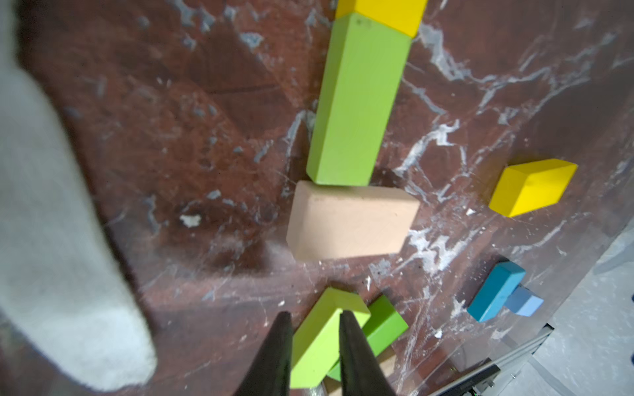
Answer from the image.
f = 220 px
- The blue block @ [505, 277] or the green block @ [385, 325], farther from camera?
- The blue block.
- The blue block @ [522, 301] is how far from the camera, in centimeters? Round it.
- 26 cm.
